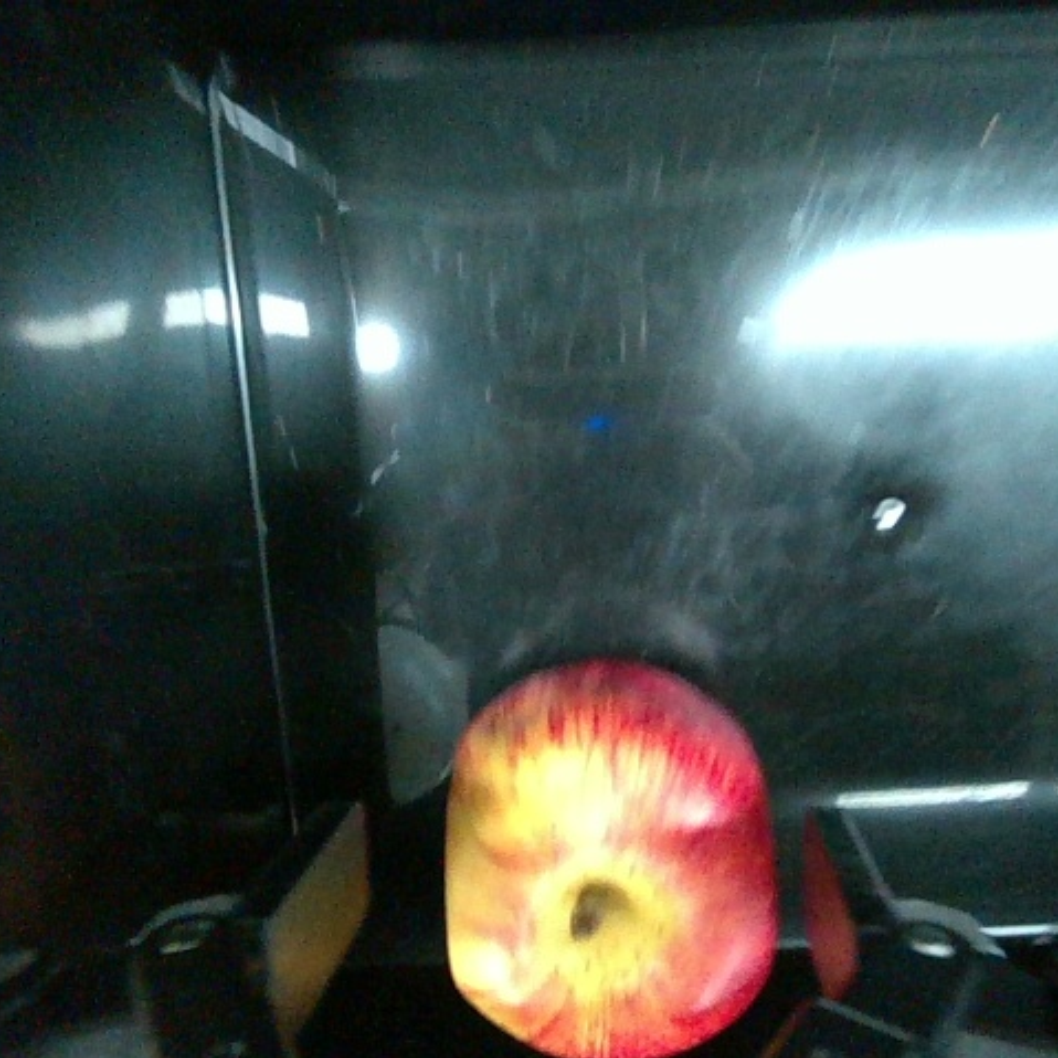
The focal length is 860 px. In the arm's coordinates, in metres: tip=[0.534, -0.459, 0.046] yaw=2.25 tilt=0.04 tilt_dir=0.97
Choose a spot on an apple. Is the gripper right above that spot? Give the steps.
Apple: pixel (608, 875)
Going straight down, the gripper lands at: (582, 863)
Gap right in the image ≈ 0.006 m
Gap up in the image ≈ 0.006 m
Image right, in the arm's axes = (cos(yaw), sin(yaw)) = (cos(2.25), sin(2.25)) = (-0.628, 0.778)
Image up, in the arm's axes = (-sin(yaw), cos(yaw)) = (-0.778, -0.628)
Move = gap right × image right + gap up × image up = 0.006 × (-0.628, 0.778) + 0.006 × (-0.778, -0.628) = (-0.008, 0.001) m
New position = tip + move = (0.534, -0.459) + (-0.008, 0.001) = (0.526, -0.458) m
Distance to move = √((-0.008)² + 0.001²) = 0.008 m
Lined up (within 0.02 m)? 0.008 < 0.02, so yes
